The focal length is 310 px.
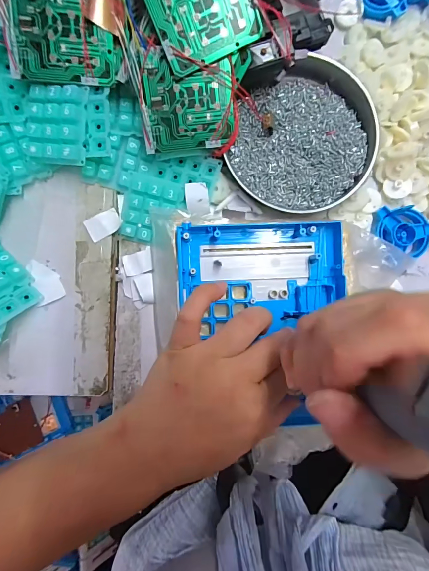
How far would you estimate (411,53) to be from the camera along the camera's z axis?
0.959ft

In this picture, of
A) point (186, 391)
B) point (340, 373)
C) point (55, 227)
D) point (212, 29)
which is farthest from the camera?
point (55, 227)

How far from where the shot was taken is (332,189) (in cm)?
28.3

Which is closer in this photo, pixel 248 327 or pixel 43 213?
pixel 248 327

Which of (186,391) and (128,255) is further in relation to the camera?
(128,255)

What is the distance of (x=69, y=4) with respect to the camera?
0.228 metres

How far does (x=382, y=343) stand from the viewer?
4.37 inches

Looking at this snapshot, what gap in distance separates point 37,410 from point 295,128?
1.775ft

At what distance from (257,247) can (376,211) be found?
0.119 m

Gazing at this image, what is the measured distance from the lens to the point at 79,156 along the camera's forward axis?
248mm

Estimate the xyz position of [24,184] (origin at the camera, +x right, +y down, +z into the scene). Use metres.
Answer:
(-0.161, -0.086, 0.267)

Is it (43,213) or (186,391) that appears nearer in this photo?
(186,391)

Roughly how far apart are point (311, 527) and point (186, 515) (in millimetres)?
152

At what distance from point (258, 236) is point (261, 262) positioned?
0.022 metres

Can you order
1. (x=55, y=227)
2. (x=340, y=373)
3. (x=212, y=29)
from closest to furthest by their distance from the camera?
1. (x=340, y=373)
2. (x=212, y=29)
3. (x=55, y=227)

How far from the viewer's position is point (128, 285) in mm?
284

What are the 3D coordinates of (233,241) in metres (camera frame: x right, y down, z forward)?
(0.016, -0.037, 0.263)

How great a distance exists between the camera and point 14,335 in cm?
27.0

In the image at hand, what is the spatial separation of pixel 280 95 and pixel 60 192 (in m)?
0.216

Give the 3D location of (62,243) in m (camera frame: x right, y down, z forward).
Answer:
(-0.132, -0.037, 0.272)

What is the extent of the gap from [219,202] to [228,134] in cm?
5.6

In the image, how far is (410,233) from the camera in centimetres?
28.7

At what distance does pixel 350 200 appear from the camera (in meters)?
0.286
